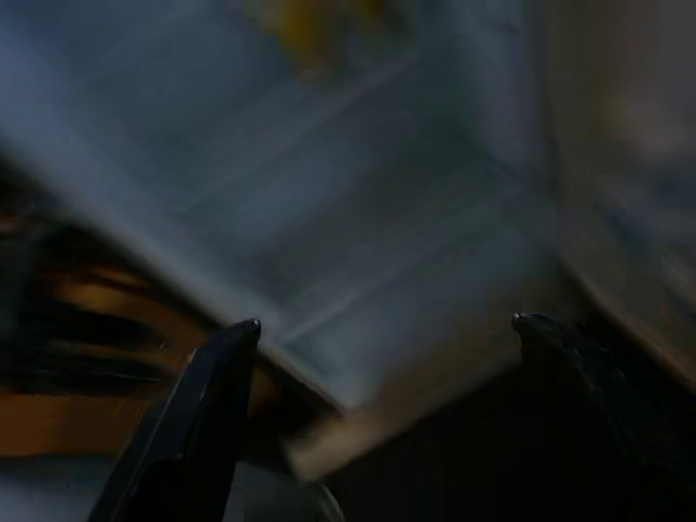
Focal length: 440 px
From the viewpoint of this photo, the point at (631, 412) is 2.7 inches away.
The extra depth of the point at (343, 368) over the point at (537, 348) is 23.0 inches.
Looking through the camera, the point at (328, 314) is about 23.3 inches away.
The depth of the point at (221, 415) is 3.0 inches.
